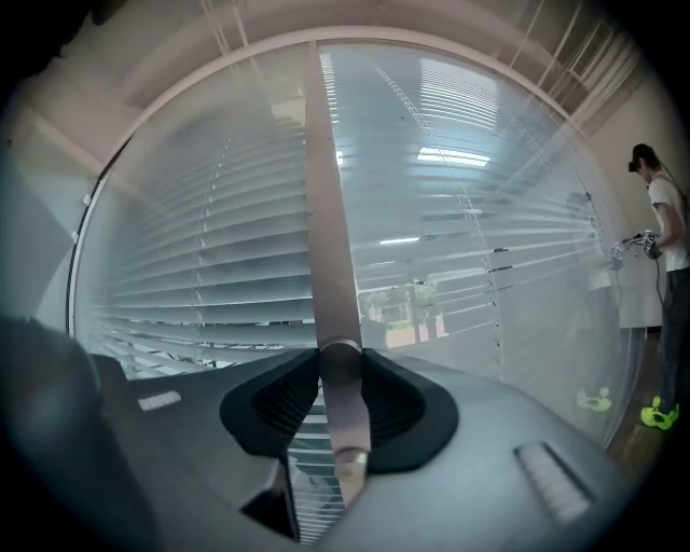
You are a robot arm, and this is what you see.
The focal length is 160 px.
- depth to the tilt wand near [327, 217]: 13.3 centimeters
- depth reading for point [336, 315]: 11.8 centimeters
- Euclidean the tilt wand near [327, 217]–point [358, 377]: 12.9 centimeters
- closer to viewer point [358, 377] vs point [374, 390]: point [374, 390]
